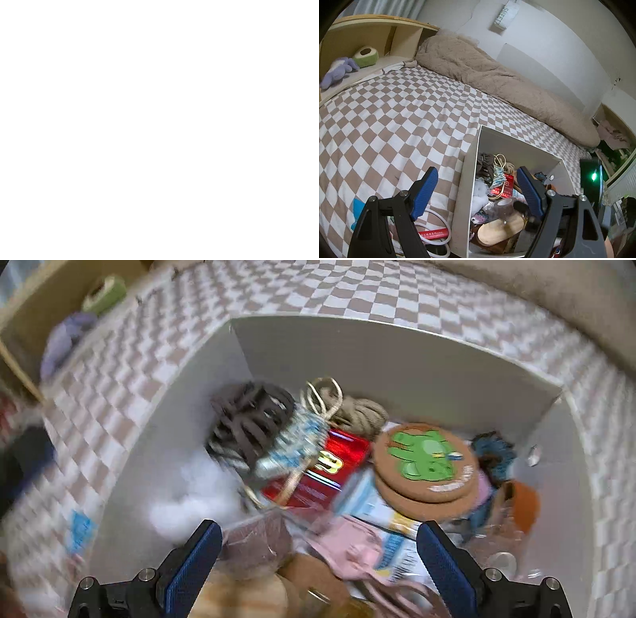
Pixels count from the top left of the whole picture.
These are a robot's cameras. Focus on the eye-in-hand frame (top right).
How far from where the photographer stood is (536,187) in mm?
76

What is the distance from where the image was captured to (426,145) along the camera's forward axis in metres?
0.302

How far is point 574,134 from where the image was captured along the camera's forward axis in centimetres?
81.4

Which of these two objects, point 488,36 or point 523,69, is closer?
point 488,36

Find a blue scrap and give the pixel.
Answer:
(358, 204)

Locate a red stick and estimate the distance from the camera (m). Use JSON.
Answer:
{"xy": [434, 234], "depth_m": 0.152}

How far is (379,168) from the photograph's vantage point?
19.2 centimetres

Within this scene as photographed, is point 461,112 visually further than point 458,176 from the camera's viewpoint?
Yes

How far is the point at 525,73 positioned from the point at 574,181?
93.6 centimetres

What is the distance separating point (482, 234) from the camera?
15.2cm

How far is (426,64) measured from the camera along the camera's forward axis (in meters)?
0.635

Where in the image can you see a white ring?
(438, 218)

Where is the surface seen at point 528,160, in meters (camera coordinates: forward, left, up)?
(0.334, -0.156, -0.072)

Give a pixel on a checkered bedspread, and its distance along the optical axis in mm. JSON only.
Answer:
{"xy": [398, 118], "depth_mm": 309}

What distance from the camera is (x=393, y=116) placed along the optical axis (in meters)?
0.305

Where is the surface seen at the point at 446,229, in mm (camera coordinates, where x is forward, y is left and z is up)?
(173, 56, -174)

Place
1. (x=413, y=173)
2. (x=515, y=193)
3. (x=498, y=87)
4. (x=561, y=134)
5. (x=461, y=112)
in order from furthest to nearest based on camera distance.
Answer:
(x=561, y=134), (x=498, y=87), (x=461, y=112), (x=515, y=193), (x=413, y=173)

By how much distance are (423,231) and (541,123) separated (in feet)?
3.046

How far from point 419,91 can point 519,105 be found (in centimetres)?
63.2

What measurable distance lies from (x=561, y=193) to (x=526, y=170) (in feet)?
1.027

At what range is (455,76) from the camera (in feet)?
2.299
